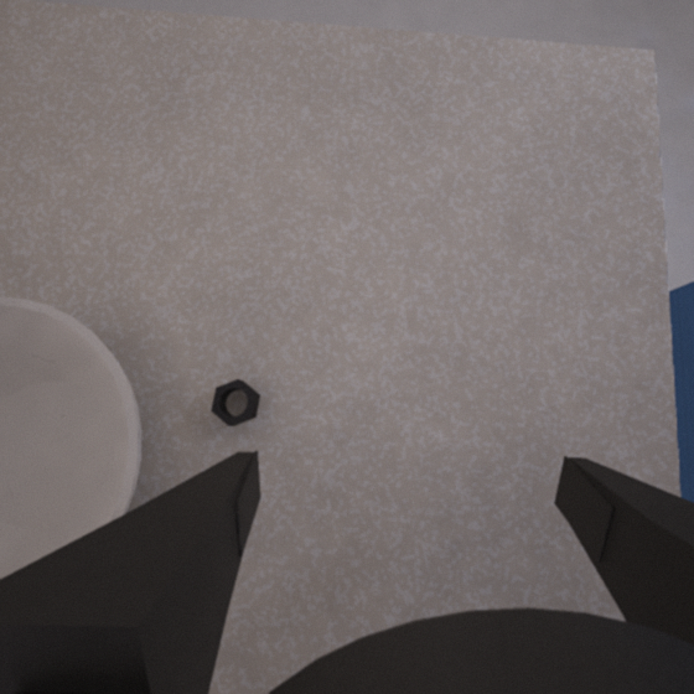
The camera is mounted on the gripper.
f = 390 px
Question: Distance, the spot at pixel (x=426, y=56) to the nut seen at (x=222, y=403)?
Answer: 19.2 cm.

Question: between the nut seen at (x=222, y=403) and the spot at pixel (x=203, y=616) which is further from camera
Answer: The nut seen at (x=222, y=403).

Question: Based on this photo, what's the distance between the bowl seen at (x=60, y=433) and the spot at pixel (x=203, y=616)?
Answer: 12.1 cm.

